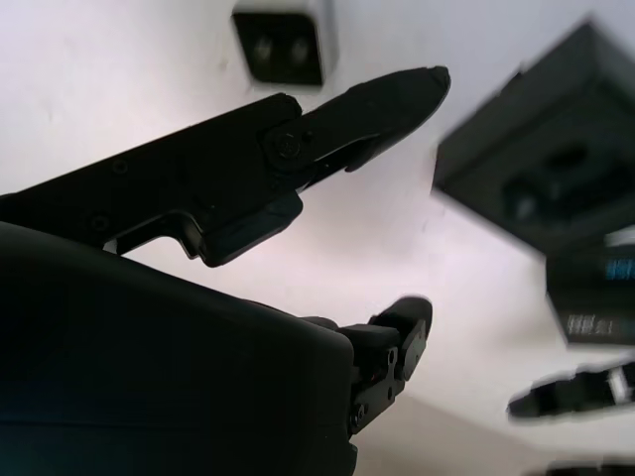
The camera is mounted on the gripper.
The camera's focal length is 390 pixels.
The surface at (x=409, y=261) from the surface at (x=574, y=63), distance in millimetres?
Answer:
208
Measure the straight-line distance from the surface at (x=602, y=232) to the surface at (x=484, y=30). Use millimetres.
Answer:
114
Work out how far the surface at (x=574, y=63) is from the camera's viewpoint. Use millimetres.
Answer:
146
camera to the surface at (x=571, y=60) distance pls
Use millimetres.
Answer:
149
Between the surface at (x=484, y=30) and the surface at (x=602, y=232), which is nearer the lens?
Answer:
surface at (x=484, y=30)
